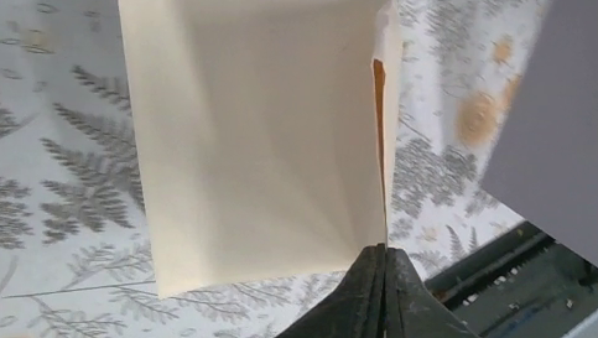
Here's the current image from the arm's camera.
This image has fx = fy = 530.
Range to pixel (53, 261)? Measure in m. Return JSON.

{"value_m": 0.293}

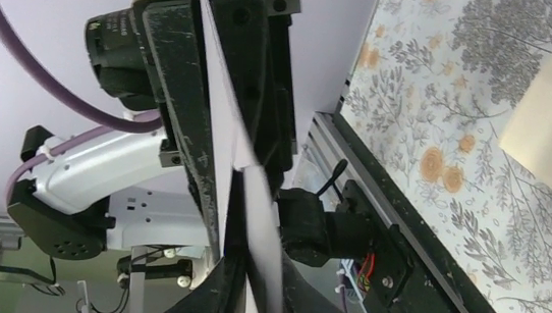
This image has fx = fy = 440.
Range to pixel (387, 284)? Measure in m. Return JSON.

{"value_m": 0.541}

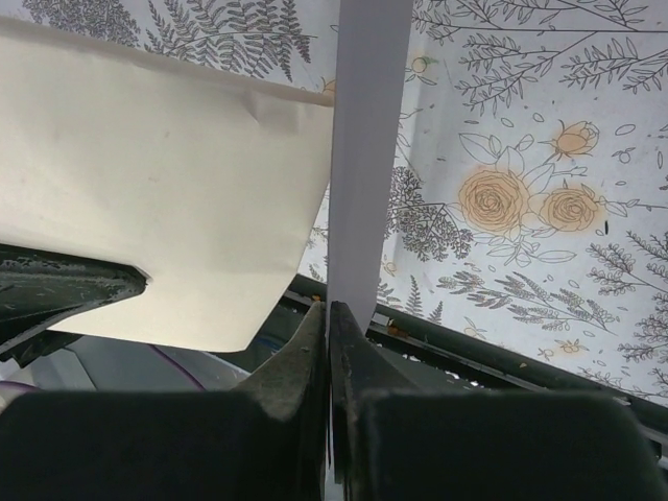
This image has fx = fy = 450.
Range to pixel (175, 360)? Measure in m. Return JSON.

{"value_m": 0.579}

